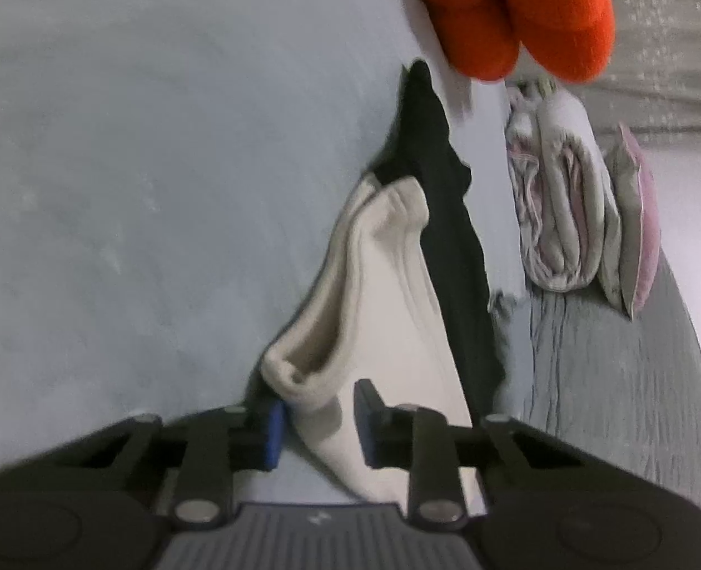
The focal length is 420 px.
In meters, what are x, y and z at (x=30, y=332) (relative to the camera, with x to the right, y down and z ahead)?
(-0.066, 0.010, 0.067)

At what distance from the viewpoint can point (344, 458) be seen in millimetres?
159

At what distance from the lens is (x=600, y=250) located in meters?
1.066

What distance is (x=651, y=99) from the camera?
1.810 metres

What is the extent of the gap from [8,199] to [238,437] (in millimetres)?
74

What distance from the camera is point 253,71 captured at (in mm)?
133

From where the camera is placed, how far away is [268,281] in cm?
14.1

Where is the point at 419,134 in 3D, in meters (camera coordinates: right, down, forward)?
(0.045, -0.095, 0.250)

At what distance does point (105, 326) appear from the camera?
8.4 cm

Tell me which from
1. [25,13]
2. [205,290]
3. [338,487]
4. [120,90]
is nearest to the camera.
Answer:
[25,13]

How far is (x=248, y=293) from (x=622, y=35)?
8.468ft

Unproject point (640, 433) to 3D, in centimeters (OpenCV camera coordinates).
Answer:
(78.3, 38.7, 86.1)

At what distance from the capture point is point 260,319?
0.136 m

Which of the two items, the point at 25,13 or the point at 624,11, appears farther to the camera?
the point at 624,11

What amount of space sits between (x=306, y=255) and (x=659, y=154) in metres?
2.749

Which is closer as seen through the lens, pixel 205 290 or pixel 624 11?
pixel 205 290

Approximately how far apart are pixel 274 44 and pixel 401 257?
124mm

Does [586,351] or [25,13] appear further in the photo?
[586,351]

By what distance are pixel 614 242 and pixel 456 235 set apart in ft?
3.253

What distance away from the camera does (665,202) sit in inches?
65.21

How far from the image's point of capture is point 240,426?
0.093 metres

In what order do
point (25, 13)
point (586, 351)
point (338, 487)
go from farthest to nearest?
point (586, 351) > point (338, 487) > point (25, 13)

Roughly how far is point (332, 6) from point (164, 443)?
21.7 centimetres
